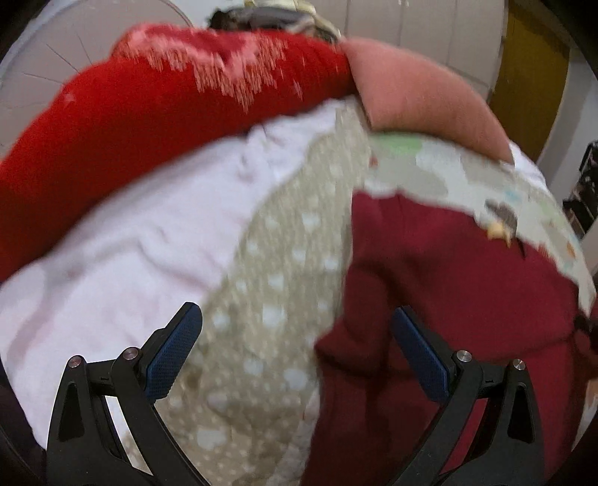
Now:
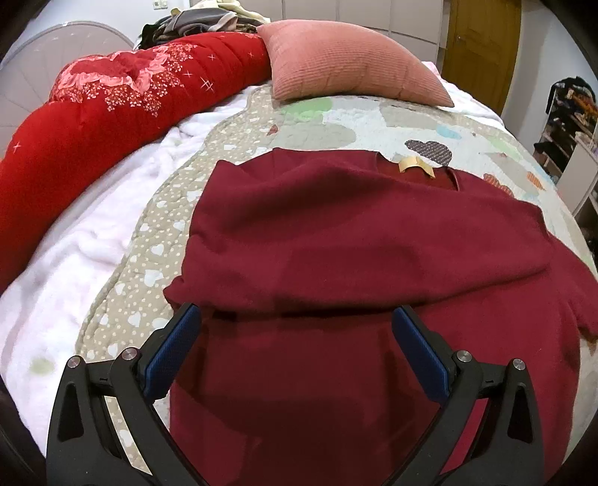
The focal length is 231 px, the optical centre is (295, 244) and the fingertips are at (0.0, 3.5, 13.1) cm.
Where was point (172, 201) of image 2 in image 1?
[285, 221]
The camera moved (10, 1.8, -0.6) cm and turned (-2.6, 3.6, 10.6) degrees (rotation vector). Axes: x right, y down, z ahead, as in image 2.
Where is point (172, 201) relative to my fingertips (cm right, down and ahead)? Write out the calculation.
In image 1: (285, 221)
Lens distortion: too large to triangulate
Estimated depth ≈ 21.1 cm
Right of the camera ≈ -12.7 cm
Down from the camera ≈ -4.4 cm
From the fingertips = (right, down, depth) − fingertips = (-12.7, -4.4, 21.1) − (0.0, 3.5, 13.1) = (-12.7, -7.9, 8.0) cm
Is that point where the fingertips would close? no
